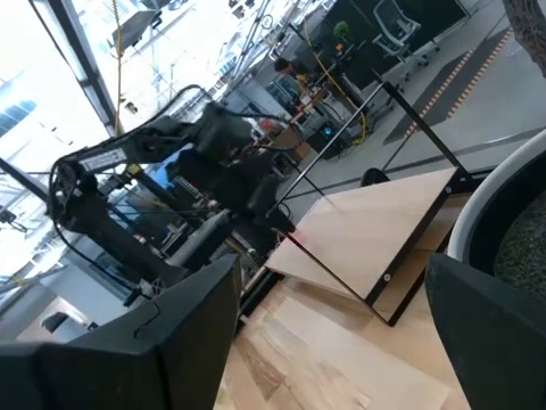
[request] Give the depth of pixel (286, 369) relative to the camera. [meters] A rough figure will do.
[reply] 0.5 meters
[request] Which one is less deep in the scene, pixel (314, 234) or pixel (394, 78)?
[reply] pixel (314, 234)
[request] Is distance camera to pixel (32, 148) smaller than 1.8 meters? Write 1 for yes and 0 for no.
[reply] 0
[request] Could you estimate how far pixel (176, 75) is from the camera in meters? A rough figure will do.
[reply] 4.0 meters
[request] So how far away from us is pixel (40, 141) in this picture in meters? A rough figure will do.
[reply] 3.8 meters
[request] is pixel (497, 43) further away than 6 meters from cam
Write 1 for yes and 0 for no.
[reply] 0
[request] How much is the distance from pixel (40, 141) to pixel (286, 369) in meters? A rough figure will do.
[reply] 4.2 meters
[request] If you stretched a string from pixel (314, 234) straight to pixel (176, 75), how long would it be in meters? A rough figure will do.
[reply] 3.9 meters
